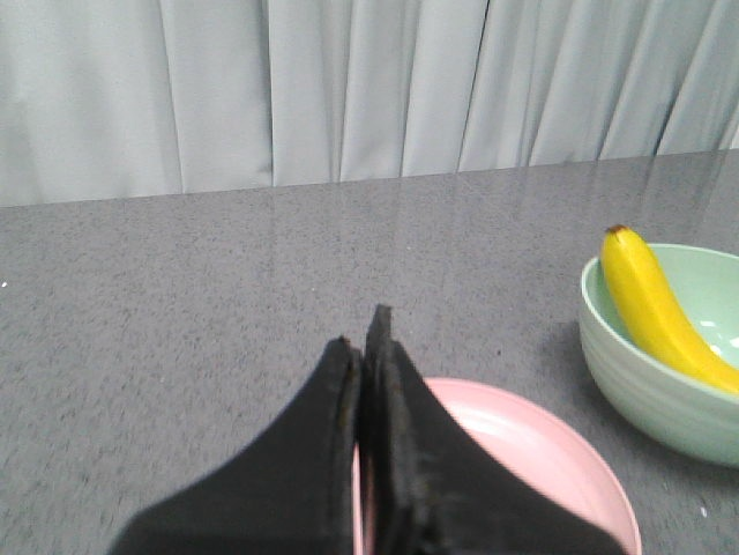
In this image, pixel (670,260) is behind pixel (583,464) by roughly 11 centimetres.
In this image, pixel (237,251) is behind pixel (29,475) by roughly 26 centimetres.
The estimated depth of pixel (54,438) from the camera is 38 centimetres.
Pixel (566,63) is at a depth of 82 centimetres.
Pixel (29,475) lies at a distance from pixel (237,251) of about 30 centimetres.
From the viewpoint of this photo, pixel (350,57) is 72 centimetres away.
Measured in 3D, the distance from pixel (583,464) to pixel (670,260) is 21 centimetres.
